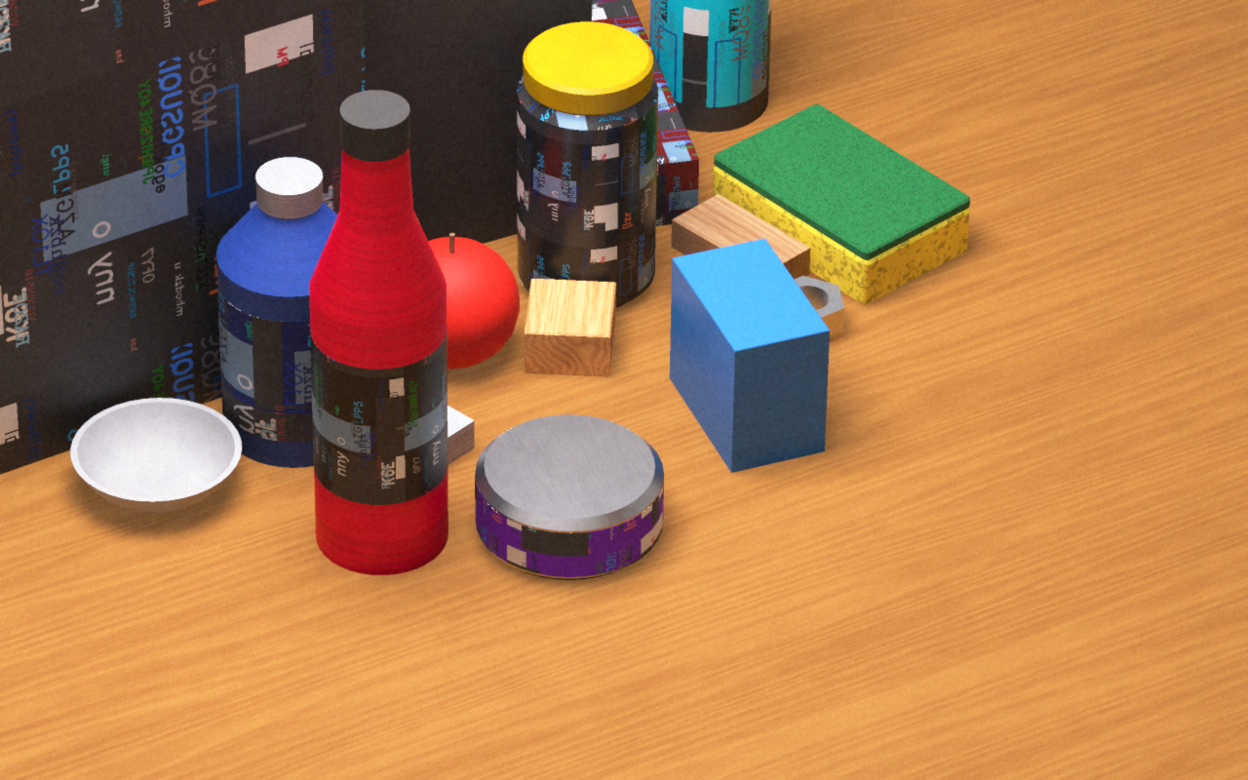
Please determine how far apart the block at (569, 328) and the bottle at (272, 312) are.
0.5 ft

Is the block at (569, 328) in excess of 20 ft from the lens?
No

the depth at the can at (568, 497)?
8.2 ft

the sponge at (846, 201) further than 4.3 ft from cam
Yes

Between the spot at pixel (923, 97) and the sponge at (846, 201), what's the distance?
0.5 ft

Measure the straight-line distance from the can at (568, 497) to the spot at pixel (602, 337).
0.5 ft

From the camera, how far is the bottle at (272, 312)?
8.3 ft

